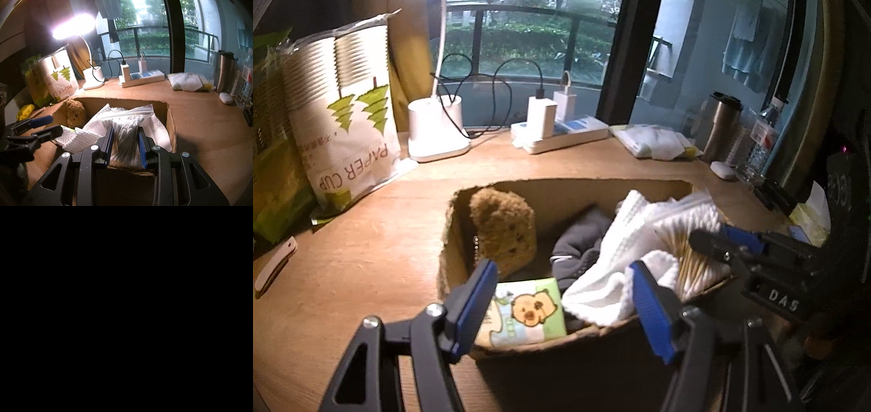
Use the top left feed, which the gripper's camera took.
Operator: So how far away from us is the point at 80,76 in this picture (m)?
Robot: roughly 0.533 m
Operator: What is the distance between the wrapped white pack at 188,81 and the wooden counter at 205,127, measured point to point (m)?
Robot: roughly 0.180 m
Operator: Looking at this photo, is the wrapped white pack at 188,81 or the white quilted cloth at 88,135 farther from where the picture was taken?
Robot: the wrapped white pack
Operator: Tell me the distance between the point at 198,97 and the cardboard box at 171,123. In m, please.
Robot: roughly 0.226 m
